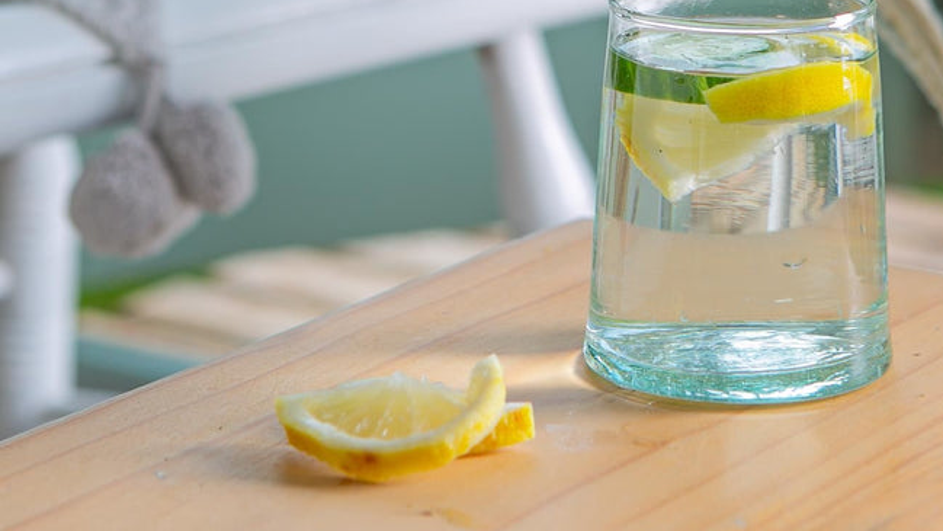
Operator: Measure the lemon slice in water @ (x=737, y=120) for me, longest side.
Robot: 2.3 in
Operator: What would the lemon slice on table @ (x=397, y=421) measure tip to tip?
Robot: 2.1 in
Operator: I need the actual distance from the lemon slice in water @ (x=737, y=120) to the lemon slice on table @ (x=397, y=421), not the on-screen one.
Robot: 4.1 in
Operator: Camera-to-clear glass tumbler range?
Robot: 25.1 in
